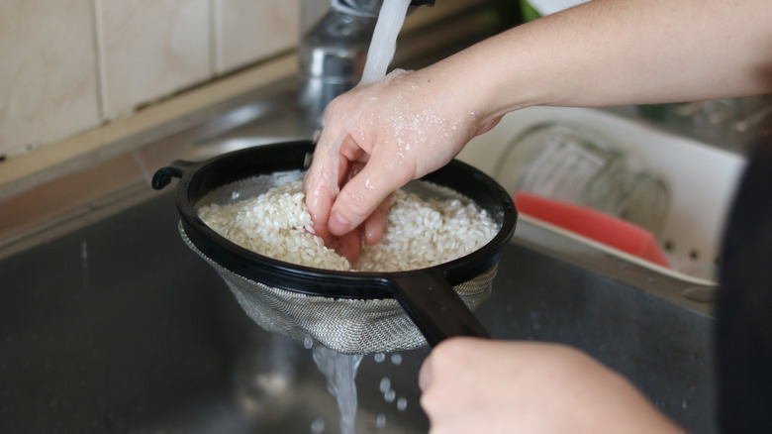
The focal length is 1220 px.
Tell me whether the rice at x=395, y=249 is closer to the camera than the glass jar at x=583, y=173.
Yes

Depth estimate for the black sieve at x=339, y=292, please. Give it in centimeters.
The black sieve at x=339, y=292 sits about 62.9 centimeters away.

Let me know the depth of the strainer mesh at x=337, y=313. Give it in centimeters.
Depth: 66.3 centimeters.

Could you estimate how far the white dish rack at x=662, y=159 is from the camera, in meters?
1.044 meters from the camera.

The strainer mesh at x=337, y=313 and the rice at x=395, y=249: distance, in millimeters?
Looks like 79 millimeters.

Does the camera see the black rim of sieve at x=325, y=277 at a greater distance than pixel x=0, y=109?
No

